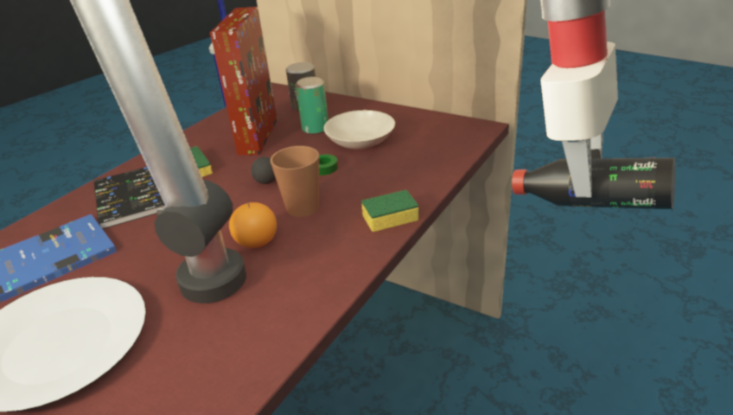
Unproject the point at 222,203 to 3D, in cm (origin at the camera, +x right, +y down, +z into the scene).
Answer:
(-21.8, -0.6, 85.4)

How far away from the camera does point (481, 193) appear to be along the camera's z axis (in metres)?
1.489

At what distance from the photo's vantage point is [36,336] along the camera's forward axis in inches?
33.19

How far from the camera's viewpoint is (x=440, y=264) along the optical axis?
170.5 cm

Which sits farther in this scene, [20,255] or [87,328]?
[20,255]

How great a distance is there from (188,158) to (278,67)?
36.03 inches

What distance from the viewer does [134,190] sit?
1.169 meters

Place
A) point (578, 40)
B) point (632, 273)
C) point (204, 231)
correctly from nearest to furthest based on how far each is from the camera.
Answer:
1. point (578, 40)
2. point (204, 231)
3. point (632, 273)

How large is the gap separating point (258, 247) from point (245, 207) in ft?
0.253

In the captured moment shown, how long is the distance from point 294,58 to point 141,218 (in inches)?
27.68

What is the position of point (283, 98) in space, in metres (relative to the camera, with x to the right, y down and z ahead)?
(-0.232, -0.304, 1.565)

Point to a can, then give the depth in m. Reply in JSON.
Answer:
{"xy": [312, 105], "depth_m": 1.315}

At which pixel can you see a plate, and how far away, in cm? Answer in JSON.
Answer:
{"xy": [65, 338], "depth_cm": 83.6}

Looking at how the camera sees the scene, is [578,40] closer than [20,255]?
Yes

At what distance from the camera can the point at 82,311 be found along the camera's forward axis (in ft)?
2.895

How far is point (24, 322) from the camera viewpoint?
86.7cm

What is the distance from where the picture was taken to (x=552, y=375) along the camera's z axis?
59.24 inches

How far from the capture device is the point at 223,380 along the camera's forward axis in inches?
29.67

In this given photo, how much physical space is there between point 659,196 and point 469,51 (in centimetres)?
80.2

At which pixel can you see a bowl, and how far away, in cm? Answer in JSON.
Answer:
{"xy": [360, 129], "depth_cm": 134.8}
